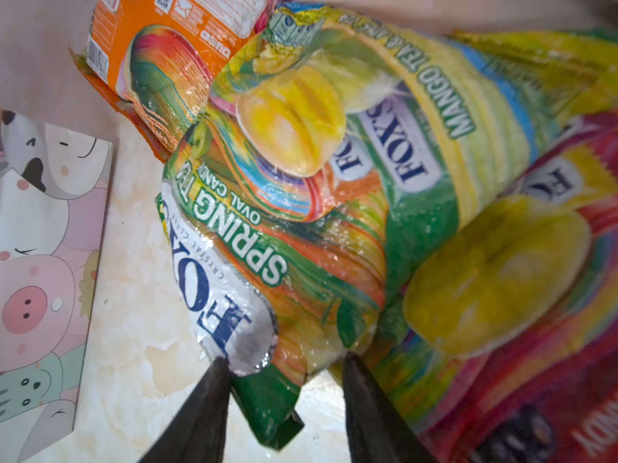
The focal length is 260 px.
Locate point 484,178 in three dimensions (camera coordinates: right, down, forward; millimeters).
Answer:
(44, -13, 70)

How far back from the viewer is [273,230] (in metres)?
0.086

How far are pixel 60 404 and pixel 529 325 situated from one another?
270 millimetres

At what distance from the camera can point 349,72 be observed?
0.080m

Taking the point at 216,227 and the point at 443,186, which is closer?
the point at 443,186

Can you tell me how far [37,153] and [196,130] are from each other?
0.366ft

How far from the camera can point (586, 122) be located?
0.253ft

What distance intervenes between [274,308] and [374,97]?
0.222ft

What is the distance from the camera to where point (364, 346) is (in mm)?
94

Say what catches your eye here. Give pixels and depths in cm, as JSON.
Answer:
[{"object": "counter", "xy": [133, 320], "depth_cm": 16.8}]

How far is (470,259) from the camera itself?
85mm

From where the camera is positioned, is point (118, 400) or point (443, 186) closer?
point (443, 186)

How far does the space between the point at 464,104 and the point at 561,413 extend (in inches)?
3.03

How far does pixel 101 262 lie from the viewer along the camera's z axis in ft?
0.592

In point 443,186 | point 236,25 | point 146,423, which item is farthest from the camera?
point 146,423

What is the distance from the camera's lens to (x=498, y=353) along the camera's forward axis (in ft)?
0.265

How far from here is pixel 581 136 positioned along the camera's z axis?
0.077 meters

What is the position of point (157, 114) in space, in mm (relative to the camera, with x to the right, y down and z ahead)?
(-87, -63, 138)
